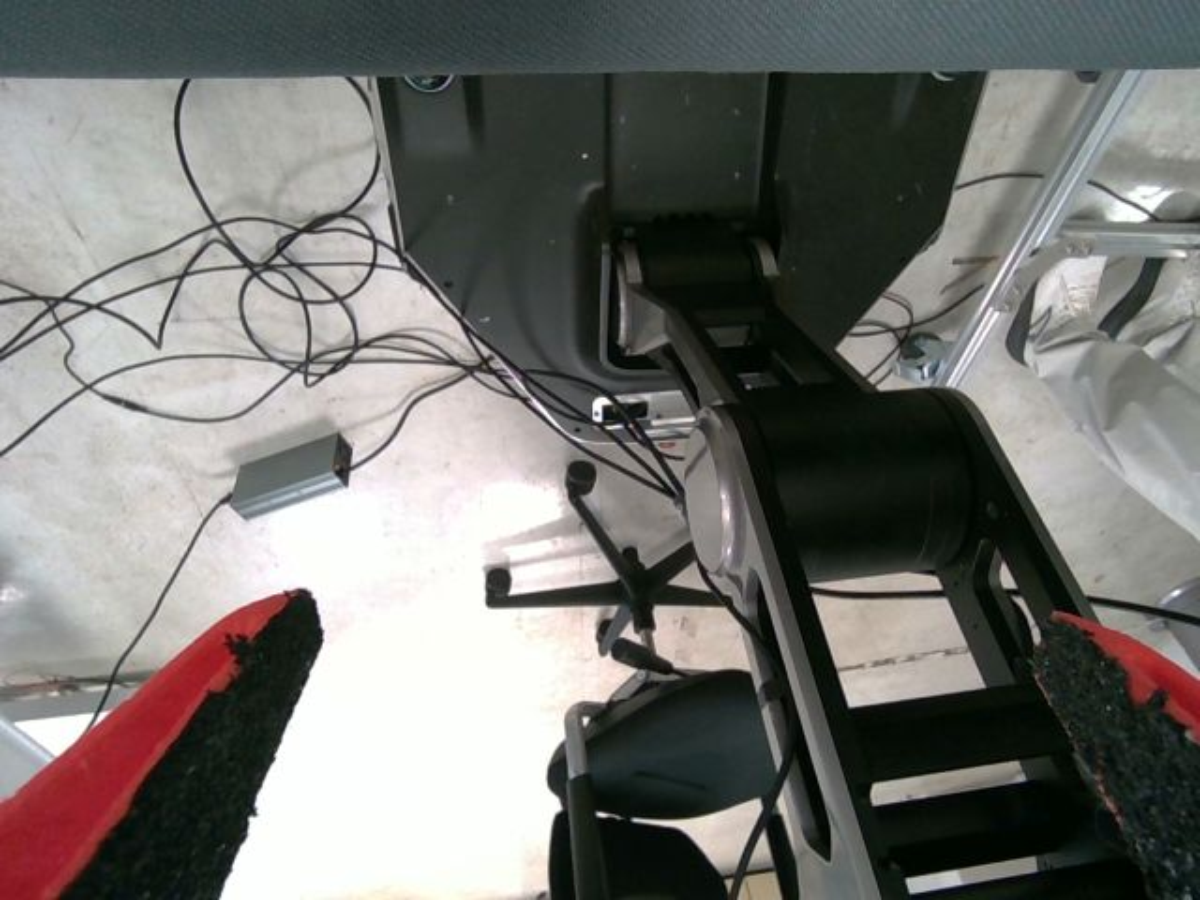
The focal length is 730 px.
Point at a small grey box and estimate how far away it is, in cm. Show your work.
Position in the image: (310, 469)
Opposite edges: (232, 496), (351, 456)
Size in pixels = √((351 - 232)² + (496 - 456)²) = 126 px
Physical size ≈ 22.2 cm
Distance = focal length · physical size / size in pixels = 730 · 22.2 / 126 = 128.6 cm
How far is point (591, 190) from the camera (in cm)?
76.3
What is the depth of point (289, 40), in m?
0.109
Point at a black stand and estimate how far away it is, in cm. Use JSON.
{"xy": [640, 589], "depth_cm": 158.6}
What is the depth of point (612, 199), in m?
0.774
